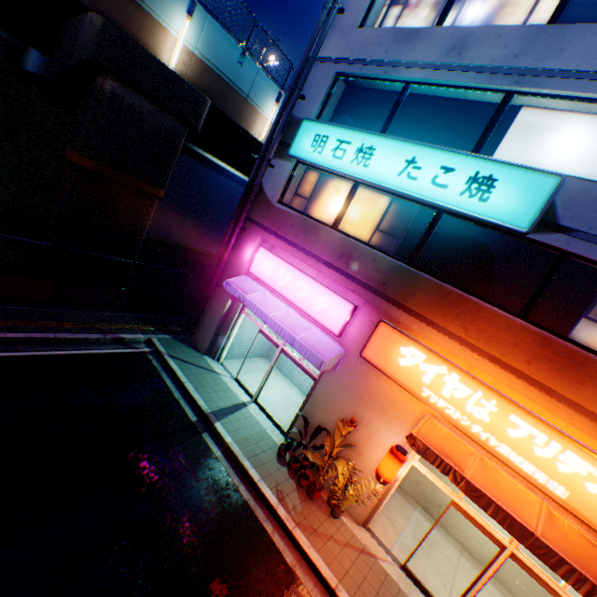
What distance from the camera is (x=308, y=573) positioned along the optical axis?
21.6 ft

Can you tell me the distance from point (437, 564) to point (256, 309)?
8.94 meters

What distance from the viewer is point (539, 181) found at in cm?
636

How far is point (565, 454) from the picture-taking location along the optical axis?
581 centimetres

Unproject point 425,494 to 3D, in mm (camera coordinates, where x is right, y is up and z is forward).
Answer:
(4279, -6599, 10031)

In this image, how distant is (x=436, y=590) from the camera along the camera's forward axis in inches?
294

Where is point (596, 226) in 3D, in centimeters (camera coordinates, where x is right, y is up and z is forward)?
(582, 141, 583)

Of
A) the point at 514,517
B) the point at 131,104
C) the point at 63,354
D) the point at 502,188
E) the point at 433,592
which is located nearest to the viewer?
the point at 514,517

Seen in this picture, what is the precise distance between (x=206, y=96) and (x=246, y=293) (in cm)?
896

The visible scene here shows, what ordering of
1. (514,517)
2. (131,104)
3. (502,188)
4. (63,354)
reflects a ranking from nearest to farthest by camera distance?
(514,517) → (502,188) → (63,354) → (131,104)

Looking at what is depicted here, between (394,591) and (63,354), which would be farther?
(63,354)

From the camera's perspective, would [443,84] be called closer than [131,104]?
Yes

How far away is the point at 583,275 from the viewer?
6.35 metres

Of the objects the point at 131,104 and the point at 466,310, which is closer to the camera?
the point at 466,310

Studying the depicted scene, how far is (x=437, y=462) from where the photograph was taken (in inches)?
255

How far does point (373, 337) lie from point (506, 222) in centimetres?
411

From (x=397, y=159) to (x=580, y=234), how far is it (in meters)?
4.50

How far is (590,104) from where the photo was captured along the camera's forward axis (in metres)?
6.32

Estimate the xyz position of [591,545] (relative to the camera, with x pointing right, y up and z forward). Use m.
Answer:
(5.41, -4.55, 5.50)

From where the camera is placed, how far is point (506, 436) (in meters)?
6.38

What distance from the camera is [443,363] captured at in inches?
284

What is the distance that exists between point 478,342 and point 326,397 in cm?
447

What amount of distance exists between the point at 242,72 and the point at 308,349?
41.8 feet
